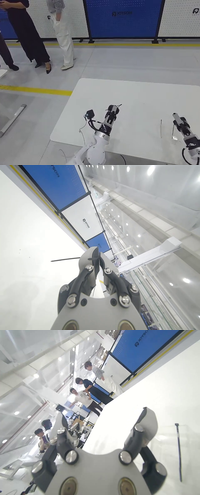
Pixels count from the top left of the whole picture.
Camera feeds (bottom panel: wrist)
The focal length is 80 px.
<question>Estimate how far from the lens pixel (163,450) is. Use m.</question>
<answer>It's 0.17 meters away.</answer>
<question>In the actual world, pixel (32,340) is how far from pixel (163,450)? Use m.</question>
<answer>About 3.96 meters, straight-line.</answer>
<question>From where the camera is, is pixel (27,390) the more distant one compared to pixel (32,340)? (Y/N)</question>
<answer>Y</answer>
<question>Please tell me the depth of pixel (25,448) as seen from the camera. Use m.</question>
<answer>It's roughly 4.07 meters from the lens.</answer>
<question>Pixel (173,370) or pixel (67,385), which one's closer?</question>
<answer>The closer one is pixel (173,370).</answer>
